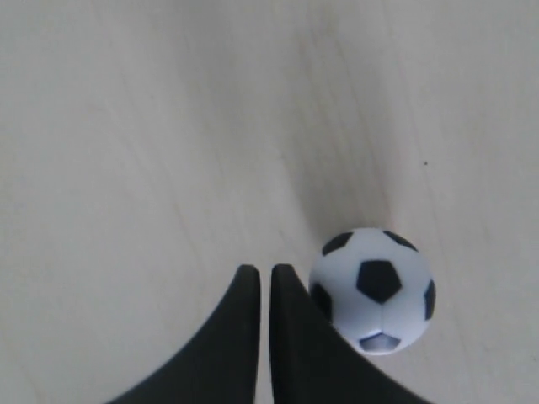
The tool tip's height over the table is 1.9 cm.
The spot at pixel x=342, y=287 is 2.9 cm above the table.
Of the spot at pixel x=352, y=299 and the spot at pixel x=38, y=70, the spot at pixel x=38, y=70 is lower.
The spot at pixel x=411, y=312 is 3.2 cm above the table.
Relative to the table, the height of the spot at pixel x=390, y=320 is 3.3 cm.
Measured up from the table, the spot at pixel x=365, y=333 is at 3.3 cm.
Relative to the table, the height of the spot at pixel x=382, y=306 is 3.3 cm.
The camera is 12.9 cm above the table.
